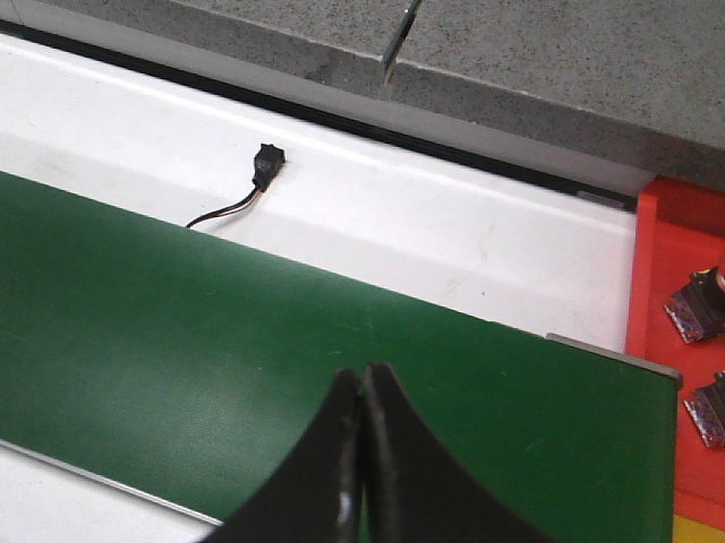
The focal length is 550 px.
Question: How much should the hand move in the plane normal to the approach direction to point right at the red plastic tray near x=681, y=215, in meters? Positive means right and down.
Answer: (0.249, 0.049)

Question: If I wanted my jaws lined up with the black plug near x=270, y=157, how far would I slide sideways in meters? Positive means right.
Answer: -0.073

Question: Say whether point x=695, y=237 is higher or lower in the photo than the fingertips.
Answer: higher

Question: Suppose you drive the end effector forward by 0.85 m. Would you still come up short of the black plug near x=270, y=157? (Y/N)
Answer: N

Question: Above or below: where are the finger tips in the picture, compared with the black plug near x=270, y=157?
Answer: below

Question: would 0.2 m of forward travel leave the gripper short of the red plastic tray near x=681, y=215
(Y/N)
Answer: Y

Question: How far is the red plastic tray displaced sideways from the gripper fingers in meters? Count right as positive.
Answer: 0.249

